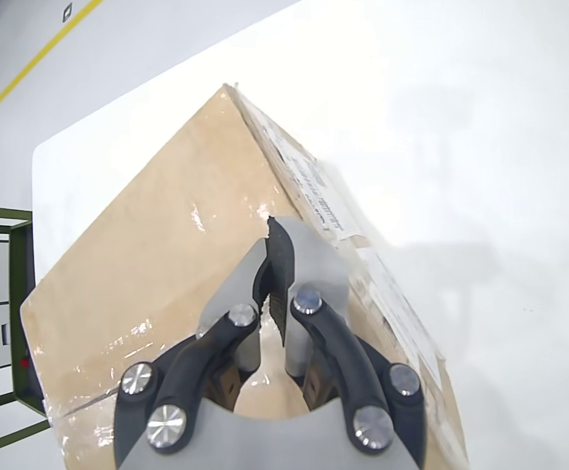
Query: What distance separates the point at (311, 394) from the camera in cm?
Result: 8.6
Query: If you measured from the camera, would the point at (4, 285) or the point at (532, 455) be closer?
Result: point at (532, 455)
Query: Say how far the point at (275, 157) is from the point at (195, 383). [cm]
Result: 13.1
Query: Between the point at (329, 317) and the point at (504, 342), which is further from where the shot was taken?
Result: point at (504, 342)
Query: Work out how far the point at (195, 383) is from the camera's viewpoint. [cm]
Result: 6.6
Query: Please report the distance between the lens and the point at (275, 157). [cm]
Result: 16.6
